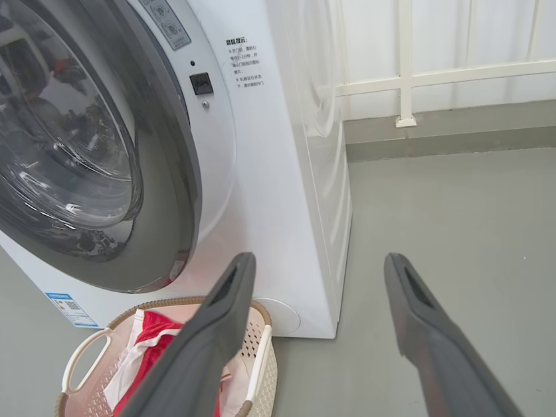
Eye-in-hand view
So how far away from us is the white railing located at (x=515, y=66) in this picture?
1.042 meters, roughly.

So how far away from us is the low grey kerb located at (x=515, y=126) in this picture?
1.019 meters, roughly.

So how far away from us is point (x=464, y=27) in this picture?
1.057 meters, roughly.

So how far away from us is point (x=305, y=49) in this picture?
0.440 meters, roughly.

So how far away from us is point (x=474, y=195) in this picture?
0.871 meters, roughly.

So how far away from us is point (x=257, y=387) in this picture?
0.396 meters, roughly.

